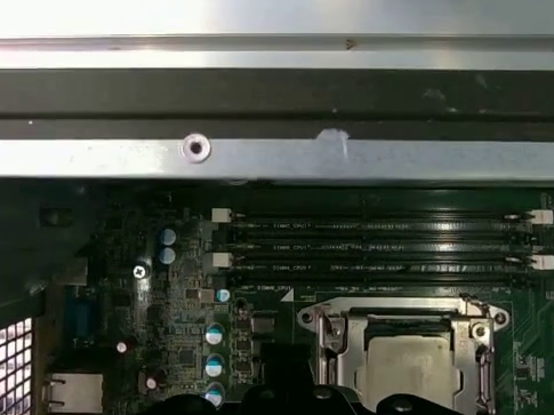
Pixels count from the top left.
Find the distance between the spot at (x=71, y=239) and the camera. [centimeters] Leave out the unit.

16.0

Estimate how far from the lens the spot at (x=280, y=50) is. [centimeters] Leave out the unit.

25.5

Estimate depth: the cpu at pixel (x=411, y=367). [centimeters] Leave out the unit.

21.7

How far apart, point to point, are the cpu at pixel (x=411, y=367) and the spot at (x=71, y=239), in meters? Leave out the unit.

0.161

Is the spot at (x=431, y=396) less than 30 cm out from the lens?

Yes.

